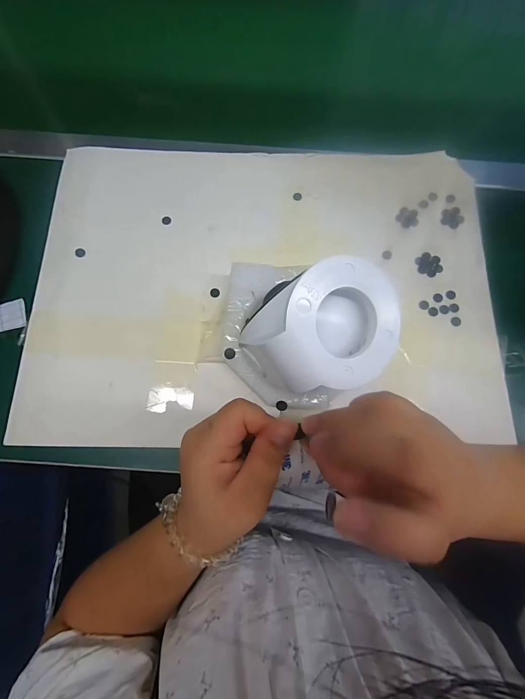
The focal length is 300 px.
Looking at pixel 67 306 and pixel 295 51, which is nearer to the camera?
pixel 67 306

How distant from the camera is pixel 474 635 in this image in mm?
208

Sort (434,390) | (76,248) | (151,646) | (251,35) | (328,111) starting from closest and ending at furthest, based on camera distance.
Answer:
(151,646), (434,390), (76,248), (251,35), (328,111)

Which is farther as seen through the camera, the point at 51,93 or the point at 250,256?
the point at 51,93

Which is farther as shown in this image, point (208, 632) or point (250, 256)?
point (250, 256)

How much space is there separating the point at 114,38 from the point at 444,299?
1.07m

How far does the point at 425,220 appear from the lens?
1.161 feet

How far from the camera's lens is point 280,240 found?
34.1cm

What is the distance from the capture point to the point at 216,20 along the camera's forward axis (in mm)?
860

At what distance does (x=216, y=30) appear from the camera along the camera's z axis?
0.87 meters

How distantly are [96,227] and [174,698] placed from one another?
0.41 meters

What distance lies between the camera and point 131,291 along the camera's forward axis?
33.7cm

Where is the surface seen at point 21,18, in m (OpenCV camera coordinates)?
(-0.534, -0.734, 0.665)

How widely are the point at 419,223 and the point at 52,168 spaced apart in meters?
0.45

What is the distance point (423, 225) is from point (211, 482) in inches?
14.18

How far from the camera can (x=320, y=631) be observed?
0.682 ft

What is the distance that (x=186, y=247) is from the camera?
344 mm

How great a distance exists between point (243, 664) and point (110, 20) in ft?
4.11

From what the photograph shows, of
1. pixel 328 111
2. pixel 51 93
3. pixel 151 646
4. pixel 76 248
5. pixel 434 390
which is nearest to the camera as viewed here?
pixel 151 646

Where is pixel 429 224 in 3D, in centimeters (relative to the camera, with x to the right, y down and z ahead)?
(19.7, -14.8, 35.3)

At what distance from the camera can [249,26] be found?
0.87m

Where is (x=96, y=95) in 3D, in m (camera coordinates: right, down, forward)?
(-0.462, -0.707, 0.832)

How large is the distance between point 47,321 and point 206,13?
3.484ft
